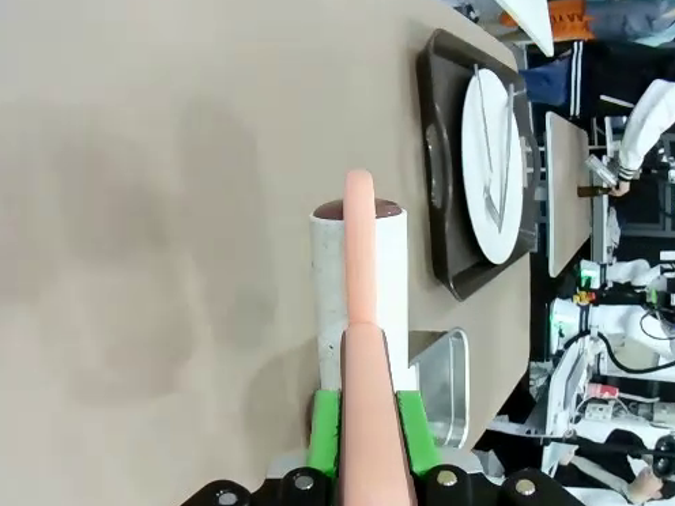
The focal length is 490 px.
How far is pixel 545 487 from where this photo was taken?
9.5 cm

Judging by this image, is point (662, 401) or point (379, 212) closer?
point (379, 212)

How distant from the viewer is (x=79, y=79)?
201 millimetres

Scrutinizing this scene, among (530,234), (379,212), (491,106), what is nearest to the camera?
(379,212)

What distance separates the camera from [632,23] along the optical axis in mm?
2532

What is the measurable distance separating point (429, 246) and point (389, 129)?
0.440 ft

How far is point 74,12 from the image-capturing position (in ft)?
0.637

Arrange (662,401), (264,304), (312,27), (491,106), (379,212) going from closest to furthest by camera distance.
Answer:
1. (379,212)
2. (264,304)
3. (312,27)
4. (491,106)
5. (662,401)

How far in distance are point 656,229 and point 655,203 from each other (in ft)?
0.814

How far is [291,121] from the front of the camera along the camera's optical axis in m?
0.325

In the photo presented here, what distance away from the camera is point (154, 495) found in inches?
9.01

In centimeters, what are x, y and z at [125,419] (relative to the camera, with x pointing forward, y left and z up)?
(22.0, 10.6, -8.0)

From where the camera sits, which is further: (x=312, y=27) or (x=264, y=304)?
(x=312, y=27)

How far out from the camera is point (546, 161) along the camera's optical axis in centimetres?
158.9

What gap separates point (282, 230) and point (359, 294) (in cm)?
15.8

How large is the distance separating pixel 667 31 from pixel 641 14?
9.77 inches

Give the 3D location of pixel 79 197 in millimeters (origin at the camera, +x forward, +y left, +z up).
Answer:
(205, 118, 27)

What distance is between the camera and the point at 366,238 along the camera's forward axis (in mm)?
173

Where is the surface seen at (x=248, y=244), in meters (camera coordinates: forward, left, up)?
(0.294, 0.054, 0.006)

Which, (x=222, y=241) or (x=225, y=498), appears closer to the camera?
(x=225, y=498)

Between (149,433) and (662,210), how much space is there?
492.6cm

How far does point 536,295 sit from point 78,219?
67.27 inches

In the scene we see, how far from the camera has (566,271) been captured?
2007 millimetres
